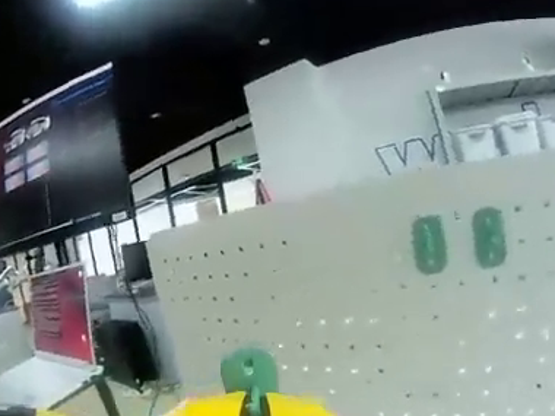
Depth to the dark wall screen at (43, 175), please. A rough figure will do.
Approximately 52 centimetres
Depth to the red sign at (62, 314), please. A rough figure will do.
Approximately 59 centimetres
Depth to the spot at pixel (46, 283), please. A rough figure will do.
Approximately 64 centimetres
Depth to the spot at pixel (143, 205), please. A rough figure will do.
Approximately 526 centimetres
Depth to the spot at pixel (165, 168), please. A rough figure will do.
Approximately 484 centimetres
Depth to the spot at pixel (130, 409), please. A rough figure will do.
Approximately 178 centimetres
